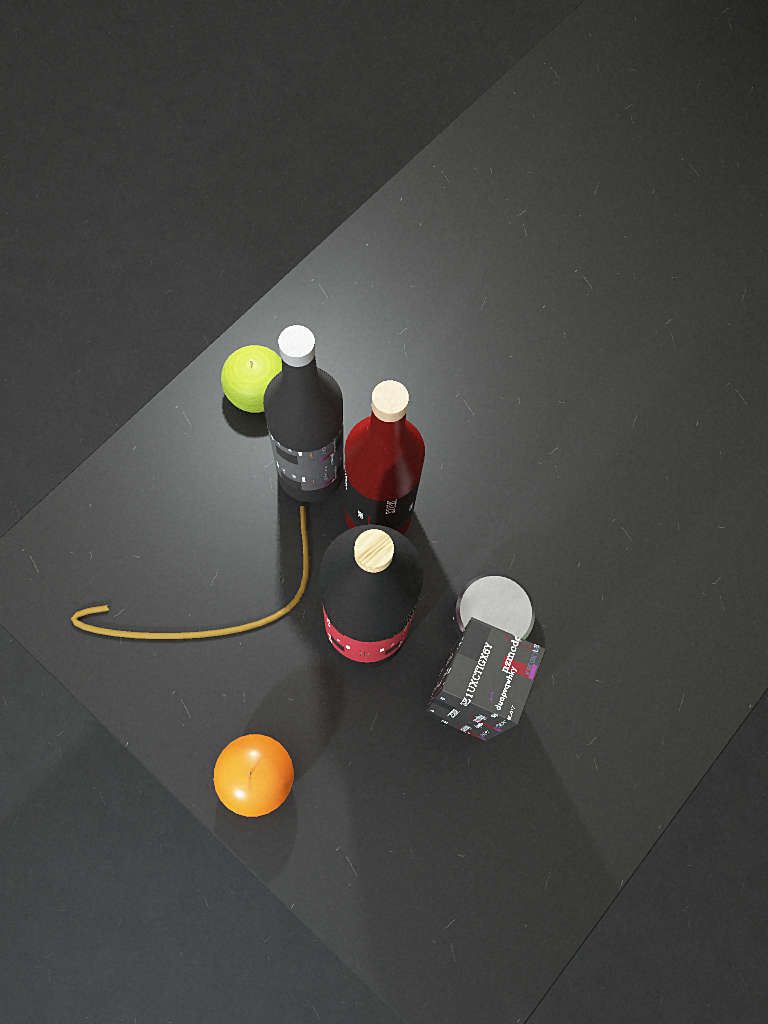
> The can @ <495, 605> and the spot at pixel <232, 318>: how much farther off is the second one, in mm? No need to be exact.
902
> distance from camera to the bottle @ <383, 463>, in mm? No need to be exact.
810
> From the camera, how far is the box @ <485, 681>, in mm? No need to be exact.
773
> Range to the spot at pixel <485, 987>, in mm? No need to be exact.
872
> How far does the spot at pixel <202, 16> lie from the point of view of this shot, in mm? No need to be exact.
2111
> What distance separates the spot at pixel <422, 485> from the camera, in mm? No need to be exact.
1035
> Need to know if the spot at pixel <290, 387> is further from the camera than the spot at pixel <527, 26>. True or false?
False.
